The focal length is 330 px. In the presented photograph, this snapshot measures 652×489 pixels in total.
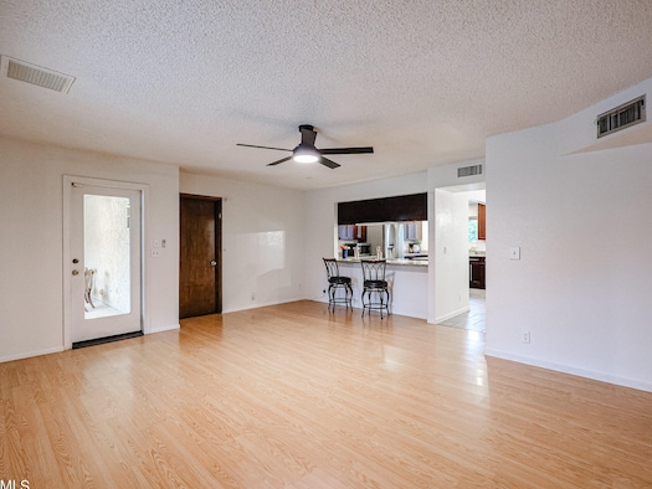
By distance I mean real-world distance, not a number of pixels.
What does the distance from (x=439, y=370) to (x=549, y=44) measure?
2846 mm

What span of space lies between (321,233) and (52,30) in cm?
559

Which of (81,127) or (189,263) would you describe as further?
(189,263)

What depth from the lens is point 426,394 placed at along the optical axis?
2816 millimetres

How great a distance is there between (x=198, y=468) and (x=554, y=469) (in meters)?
2.05

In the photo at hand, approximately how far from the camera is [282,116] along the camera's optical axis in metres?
3.08

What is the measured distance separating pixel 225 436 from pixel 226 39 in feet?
8.21

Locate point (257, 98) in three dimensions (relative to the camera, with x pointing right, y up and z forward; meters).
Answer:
(-0.55, 1.19, 2.73)

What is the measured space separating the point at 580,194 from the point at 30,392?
5314mm

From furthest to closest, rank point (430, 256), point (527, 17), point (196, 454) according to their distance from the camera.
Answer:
point (430, 256) > point (196, 454) > point (527, 17)

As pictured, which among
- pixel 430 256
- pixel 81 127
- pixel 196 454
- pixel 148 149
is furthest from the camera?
pixel 430 256

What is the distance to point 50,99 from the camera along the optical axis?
279cm

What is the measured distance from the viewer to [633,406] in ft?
8.24

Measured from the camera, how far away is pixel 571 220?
10.4 feet

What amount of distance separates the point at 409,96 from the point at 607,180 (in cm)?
203

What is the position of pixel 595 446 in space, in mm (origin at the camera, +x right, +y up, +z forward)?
(1715, -1283, 2046)

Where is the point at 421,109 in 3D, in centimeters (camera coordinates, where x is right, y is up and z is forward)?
(85, 119, 292)

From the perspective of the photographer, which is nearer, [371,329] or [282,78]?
[282,78]

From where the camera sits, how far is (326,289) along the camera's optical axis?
7.15m

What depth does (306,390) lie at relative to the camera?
2949 millimetres

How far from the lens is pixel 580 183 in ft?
10.2

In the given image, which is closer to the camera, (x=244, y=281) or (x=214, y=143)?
(x=214, y=143)

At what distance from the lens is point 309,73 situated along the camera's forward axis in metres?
2.32
